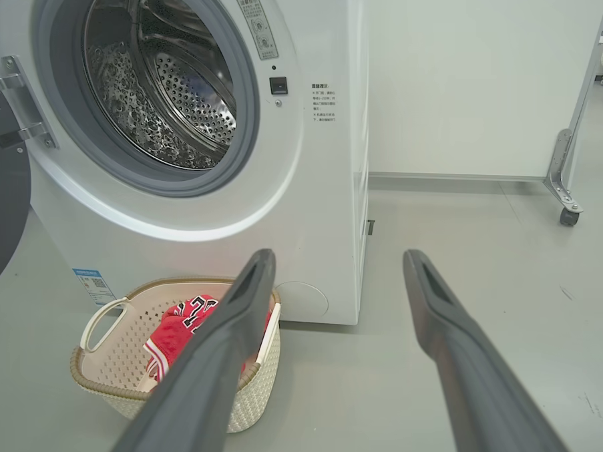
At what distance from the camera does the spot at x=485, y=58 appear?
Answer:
80.5 cm.
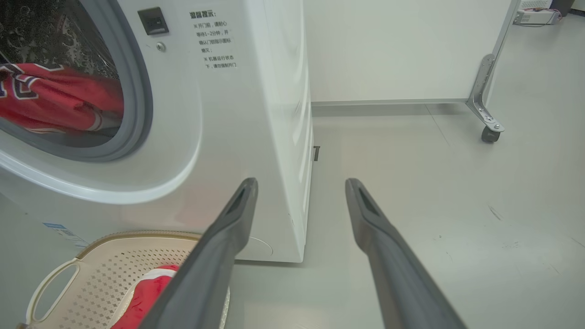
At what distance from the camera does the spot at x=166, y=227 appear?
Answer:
39.5 cm.
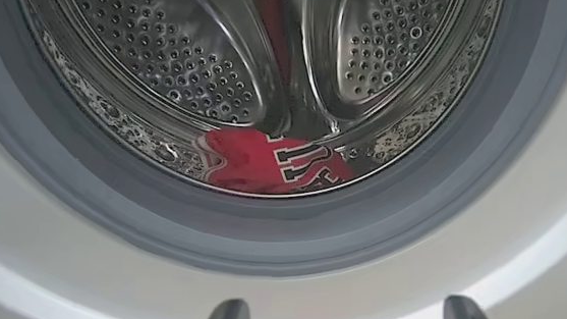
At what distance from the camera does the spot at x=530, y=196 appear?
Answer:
30.4 cm.
